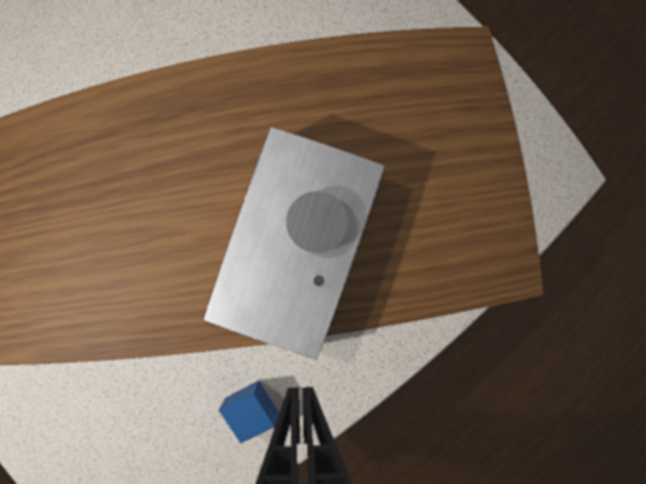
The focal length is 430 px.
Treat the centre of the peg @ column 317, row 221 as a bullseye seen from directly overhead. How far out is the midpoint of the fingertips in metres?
0.067
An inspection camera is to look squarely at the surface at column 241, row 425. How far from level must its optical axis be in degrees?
90
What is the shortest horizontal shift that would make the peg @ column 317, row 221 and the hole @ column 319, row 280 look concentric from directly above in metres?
0.042
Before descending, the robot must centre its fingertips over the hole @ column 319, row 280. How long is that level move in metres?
0.026
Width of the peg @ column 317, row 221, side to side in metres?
0.043
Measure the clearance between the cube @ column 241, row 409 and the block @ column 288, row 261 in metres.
0.047
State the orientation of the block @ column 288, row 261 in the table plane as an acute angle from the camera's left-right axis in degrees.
71
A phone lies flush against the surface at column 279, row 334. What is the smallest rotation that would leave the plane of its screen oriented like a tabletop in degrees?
0
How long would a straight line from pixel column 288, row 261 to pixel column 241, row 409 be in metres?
0.130
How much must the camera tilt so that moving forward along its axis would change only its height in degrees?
2
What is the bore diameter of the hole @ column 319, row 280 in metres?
0.008
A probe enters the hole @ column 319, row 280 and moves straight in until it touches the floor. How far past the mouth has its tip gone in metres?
0.012
